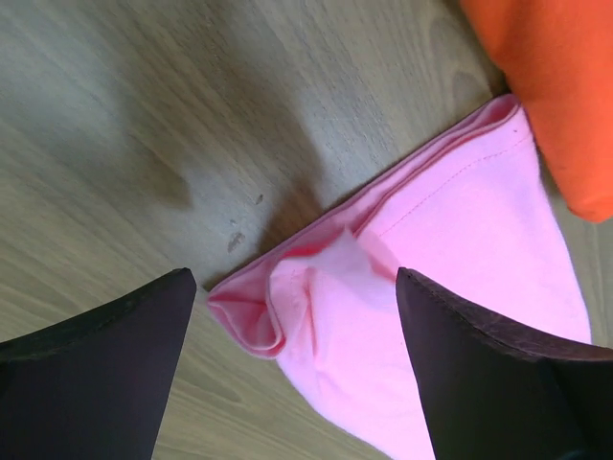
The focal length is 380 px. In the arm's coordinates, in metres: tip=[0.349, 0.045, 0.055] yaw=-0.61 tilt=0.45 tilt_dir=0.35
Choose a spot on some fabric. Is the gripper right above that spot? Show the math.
Fabric: pixel (461, 215)
Going straight down, the gripper lands at: (273, 225)
Error right in the picture ≈ 0.105 m
Error up in the picture ≈ -0.007 m (as if seen from straight overhead; perspective puts the point's pixel above the landing spot)
Picture right, in the arm's axes = (cos(yaw), sin(yaw)) = (cos(-0.61), sin(-0.61)) = (0.820, -0.573)
Picture up, in the arm's axes = (-sin(yaw), cos(yaw)) = (0.573, 0.820)
Move = error right · picture right + error up · picture up = 0.105 · (0.820, -0.573) + (-0.007) · (0.573, 0.820) = (0.082, -0.066) m
New position = tip + move = (0.349, 0.045) + (0.082, -0.066) = (0.431, -0.021) m
Distance to move = √(0.082² + (-0.066)²) = 0.105 m
Lined up (within 0.02 m)? 0.105 ≥ 0.02, so no
